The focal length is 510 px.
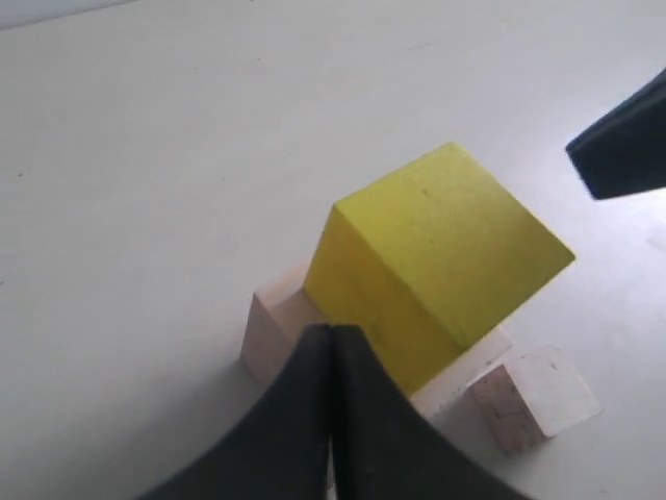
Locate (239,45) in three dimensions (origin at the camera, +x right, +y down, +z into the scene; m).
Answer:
(-0.071, -0.142, 0.403)

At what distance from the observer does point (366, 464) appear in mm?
66

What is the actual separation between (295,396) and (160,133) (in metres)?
0.29

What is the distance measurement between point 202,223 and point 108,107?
0.11 meters

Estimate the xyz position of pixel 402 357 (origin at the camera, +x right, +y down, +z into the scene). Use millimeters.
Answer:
(22, 41, 160)

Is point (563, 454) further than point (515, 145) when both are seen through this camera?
No

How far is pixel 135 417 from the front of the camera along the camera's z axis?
9.48 inches

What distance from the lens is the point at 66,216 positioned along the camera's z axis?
289 mm

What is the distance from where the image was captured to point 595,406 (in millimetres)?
255

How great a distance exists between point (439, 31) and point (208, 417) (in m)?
0.39

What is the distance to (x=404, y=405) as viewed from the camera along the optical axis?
0.08 metres

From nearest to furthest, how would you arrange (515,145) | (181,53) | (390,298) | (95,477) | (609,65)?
(390,298)
(95,477)
(181,53)
(515,145)
(609,65)

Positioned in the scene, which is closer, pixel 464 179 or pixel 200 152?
pixel 464 179

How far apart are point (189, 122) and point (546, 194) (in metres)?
0.27

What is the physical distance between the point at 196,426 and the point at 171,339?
46mm

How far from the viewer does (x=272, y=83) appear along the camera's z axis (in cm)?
38.8

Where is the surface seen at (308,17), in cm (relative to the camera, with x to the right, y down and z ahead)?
(-1.9, -18.1, 44.5)

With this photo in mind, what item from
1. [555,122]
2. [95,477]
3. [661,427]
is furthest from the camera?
[555,122]

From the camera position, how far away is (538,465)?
0.27 meters

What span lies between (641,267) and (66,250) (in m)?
0.38

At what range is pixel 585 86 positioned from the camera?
19.11 inches

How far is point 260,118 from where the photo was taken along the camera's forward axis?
0.36 meters

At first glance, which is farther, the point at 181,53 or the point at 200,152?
the point at 181,53
